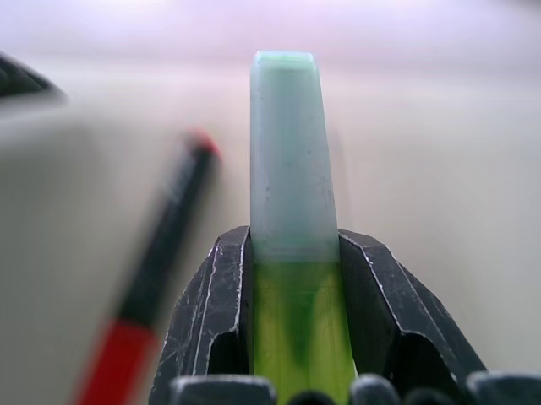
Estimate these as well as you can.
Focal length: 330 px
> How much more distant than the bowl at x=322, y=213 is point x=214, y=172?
I can't spot any bowl.
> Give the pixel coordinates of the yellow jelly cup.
This image doesn't seem to have a yellow jelly cup in it.
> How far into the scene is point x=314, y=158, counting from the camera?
approximately 9.8 cm
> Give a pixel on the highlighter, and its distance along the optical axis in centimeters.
x=288, y=185, 9.3 cm
